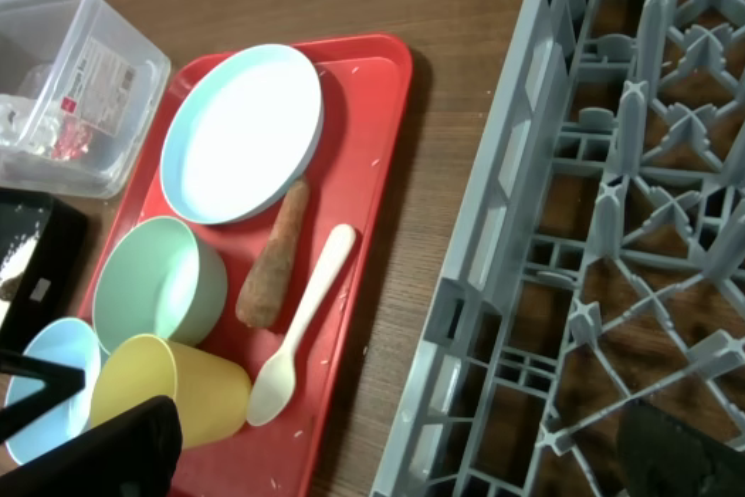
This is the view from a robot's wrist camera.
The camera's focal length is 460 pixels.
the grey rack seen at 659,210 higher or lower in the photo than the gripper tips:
higher
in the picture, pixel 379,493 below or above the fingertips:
below
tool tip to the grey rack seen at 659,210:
212 mm
